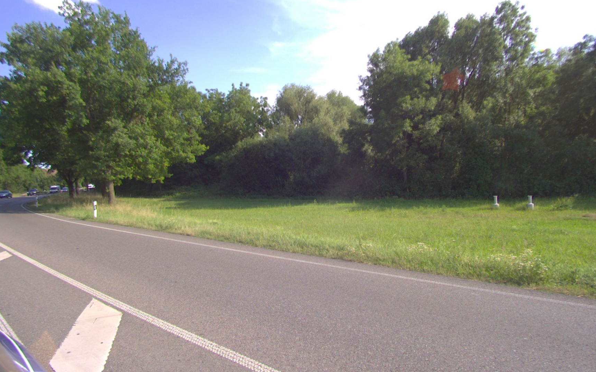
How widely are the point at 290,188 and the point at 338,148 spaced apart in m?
7.35

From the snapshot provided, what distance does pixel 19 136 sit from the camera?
25.9 m

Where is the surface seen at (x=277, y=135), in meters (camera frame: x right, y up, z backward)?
(-2.43, 5.90, -41.69)

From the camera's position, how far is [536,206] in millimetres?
22007

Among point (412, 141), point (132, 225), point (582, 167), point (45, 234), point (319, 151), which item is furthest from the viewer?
point (319, 151)

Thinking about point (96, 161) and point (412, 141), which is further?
point (412, 141)

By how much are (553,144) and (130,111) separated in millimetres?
38465

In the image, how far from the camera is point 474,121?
31800mm

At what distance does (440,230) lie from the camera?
14266mm

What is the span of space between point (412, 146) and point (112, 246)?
3051 cm

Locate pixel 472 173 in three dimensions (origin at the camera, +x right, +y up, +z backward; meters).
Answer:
(15.81, 1.08, -31.33)

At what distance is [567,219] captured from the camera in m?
17.1

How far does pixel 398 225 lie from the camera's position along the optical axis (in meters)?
16.4

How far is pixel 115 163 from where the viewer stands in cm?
2858

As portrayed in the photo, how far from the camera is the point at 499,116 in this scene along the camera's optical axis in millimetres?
38056

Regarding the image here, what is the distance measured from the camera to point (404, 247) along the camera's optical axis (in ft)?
34.2

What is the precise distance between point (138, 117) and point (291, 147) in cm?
1696

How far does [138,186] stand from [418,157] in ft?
170

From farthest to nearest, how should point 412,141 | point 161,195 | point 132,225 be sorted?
point 161,195
point 412,141
point 132,225

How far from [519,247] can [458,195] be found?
2316 cm

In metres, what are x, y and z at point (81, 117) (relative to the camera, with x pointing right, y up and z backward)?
(-14.12, 4.32, -22.36)

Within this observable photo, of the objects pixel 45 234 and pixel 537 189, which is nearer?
pixel 45 234

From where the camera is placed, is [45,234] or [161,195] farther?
[161,195]
